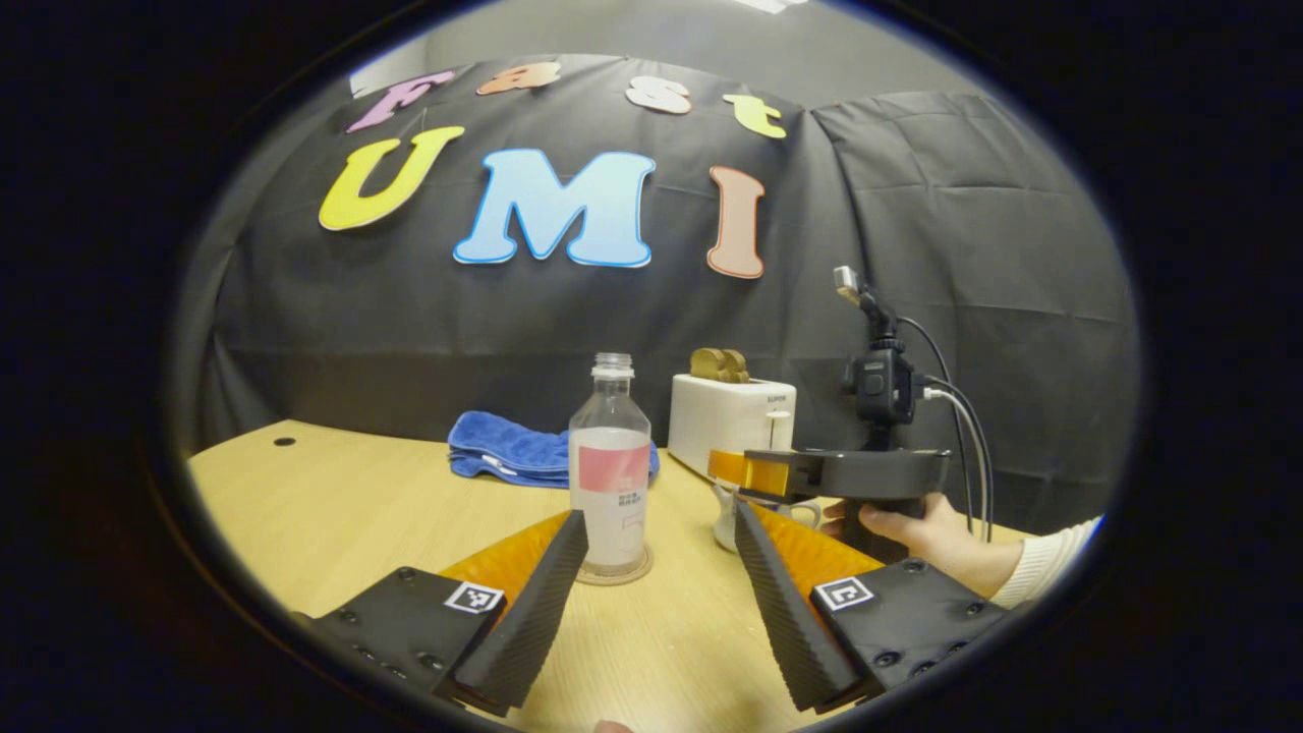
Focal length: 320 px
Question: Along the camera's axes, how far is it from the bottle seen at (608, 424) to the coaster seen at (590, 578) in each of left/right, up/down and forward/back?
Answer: 0.02 metres left, 0.16 metres down, 0.00 metres forward

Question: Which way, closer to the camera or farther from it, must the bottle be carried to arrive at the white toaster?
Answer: farther

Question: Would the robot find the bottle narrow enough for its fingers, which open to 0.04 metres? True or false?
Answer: false

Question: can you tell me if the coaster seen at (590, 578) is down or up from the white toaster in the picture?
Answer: down

